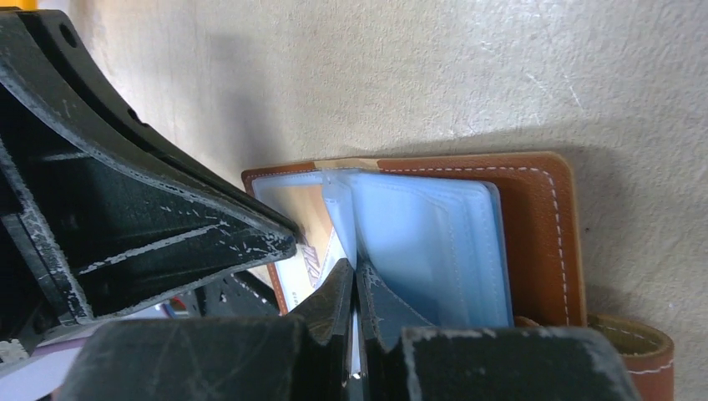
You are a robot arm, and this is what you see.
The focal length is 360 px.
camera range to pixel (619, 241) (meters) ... 0.086
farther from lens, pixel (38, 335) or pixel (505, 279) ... pixel (38, 335)
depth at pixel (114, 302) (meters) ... 0.136
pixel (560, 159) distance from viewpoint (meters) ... 0.082
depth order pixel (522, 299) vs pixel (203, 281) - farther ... pixel (203, 281)
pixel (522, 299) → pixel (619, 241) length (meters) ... 0.028
